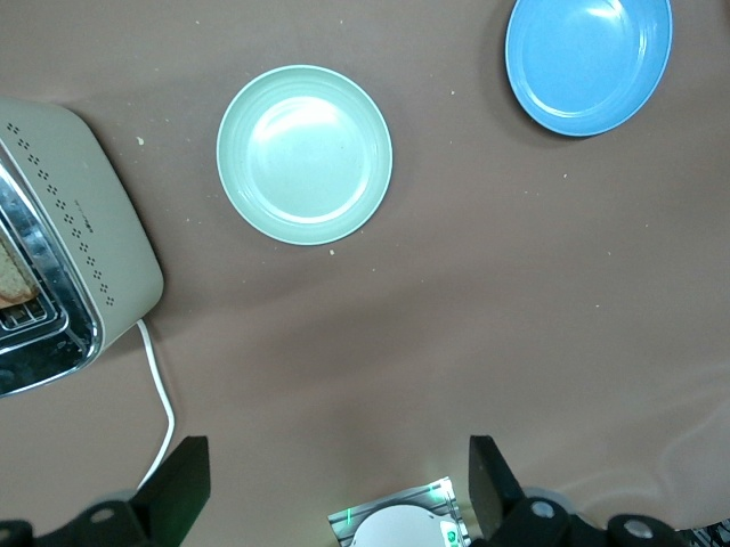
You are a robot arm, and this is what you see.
Operator: distance left right from fingers to the toaster at pixel [70, 222] (centimetres)?
Robot: left 24.9
Operator: what in-plane offset gets the end effector aligned with the bread slice at pixel [18, 287] in the wrist cam view
Measure in centimetres.
Robot: left 26.5, up 3.9
Operator: If the hand keeps moving straight where it points, how far until the fingertips are level with the toaster at pixel [70, 222] (centimetres)?
Robot: 22.4
